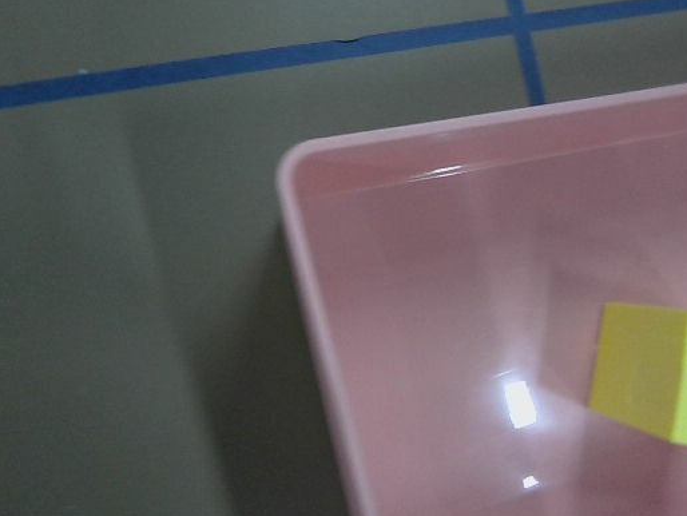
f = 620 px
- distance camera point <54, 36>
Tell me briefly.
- Seen from the camera, point <54, 36> lies at a depth of 28.8 cm.
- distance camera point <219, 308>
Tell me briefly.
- Seen from the camera, point <219, 308> lies at a depth of 30.2 cm.
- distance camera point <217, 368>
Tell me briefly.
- Seen from the camera, point <217, 368> lies at a depth of 30.1 cm.
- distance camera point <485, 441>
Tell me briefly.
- Seen from the camera, point <485, 441> lies at a depth of 31.9 cm.
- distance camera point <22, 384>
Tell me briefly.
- Seen from the camera, point <22, 384> lies at a depth of 28.5 cm.
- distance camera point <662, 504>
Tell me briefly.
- Seen from the camera, point <662, 504> lies at a depth of 33.7 cm.
